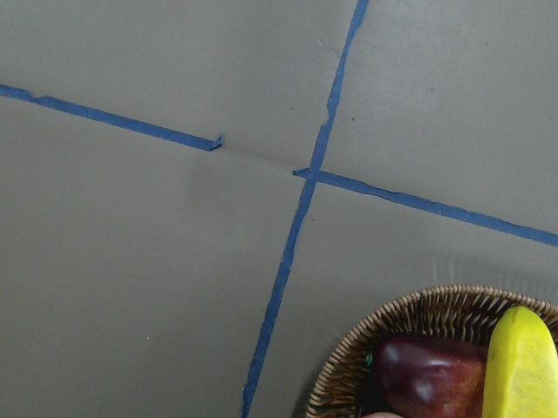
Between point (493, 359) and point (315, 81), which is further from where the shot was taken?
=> Point (315, 81).
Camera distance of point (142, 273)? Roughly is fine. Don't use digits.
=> Fourteen inches.
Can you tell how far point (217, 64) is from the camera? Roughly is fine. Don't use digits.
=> Fourteen inches.
